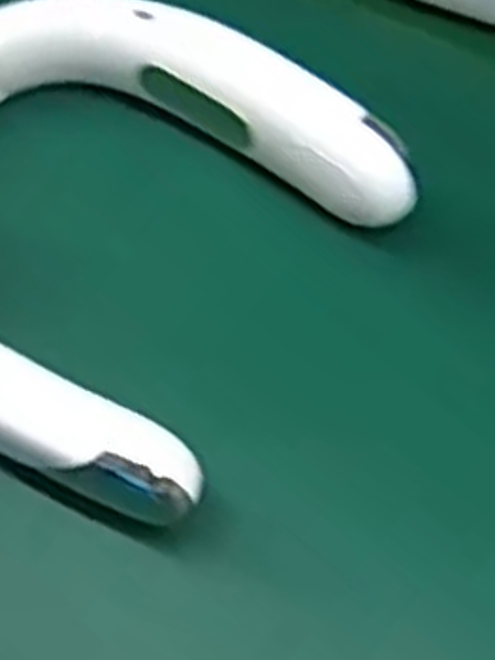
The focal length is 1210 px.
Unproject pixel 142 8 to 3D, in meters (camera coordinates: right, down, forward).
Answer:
(-0.044, -0.135, 0.519)

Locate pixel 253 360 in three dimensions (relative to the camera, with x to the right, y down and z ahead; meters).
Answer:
(0.003, 0.014, 0.542)

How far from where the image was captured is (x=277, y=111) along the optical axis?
50.1cm

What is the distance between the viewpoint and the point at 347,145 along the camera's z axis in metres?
0.493

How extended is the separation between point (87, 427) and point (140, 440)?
0.019 metres

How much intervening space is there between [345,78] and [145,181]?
116mm

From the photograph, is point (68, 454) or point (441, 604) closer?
point (68, 454)

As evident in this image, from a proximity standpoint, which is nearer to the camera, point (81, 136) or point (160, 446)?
point (160, 446)

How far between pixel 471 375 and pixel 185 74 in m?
0.179

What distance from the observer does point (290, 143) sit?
0.502m

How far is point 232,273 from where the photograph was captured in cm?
54.2

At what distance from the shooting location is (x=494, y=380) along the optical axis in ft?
1.735

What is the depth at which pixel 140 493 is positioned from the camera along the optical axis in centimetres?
43.3

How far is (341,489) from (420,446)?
0.133 ft

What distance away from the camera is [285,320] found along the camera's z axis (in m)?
0.541

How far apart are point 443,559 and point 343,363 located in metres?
0.098

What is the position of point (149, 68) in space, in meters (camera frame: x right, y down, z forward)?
(-0.041, -0.111, 0.523)

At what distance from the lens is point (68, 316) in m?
0.541

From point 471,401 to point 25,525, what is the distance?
0.662ft

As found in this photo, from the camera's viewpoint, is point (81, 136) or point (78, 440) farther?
point (81, 136)

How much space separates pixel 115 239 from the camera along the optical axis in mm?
540
